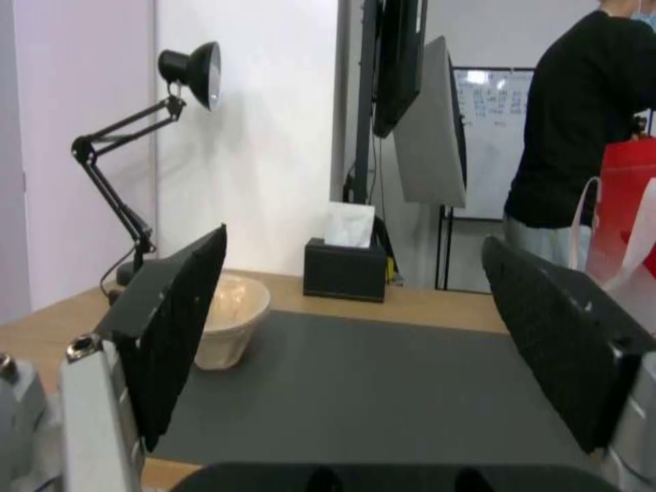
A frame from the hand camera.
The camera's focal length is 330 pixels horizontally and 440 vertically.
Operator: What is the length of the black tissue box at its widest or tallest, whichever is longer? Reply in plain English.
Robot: Estimated 0.196 m.
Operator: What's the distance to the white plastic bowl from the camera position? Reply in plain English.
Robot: I'd say 0.592 m.
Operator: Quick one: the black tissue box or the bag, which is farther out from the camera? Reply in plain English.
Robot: Probably the black tissue box.
